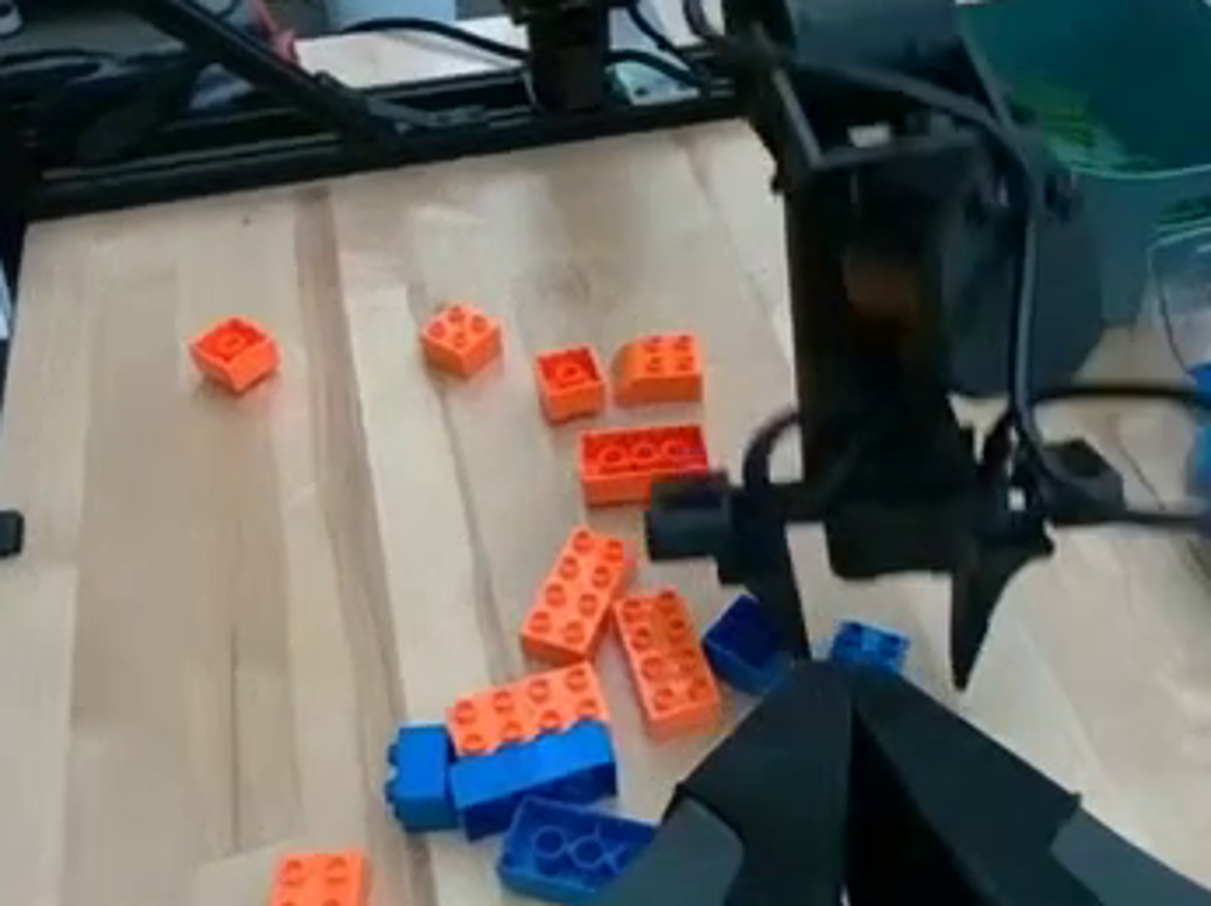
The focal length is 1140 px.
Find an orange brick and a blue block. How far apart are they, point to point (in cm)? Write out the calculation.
Orange brick: at (677, 687), depth ≈ 48.3 cm
Blue block: at (421, 753), depth ≈ 44.6 cm
Difference across the image ≈ 10.0 cm
Depth difference = 48.3 − 44.6 = 3.7 cm
Straight-line distance = √(difference across the image² + depth difference²) = √(10.0² + 3.7²) = 10.7 cm
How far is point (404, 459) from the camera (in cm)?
58.9
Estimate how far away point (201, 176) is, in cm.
72.3
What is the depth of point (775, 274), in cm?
69.5
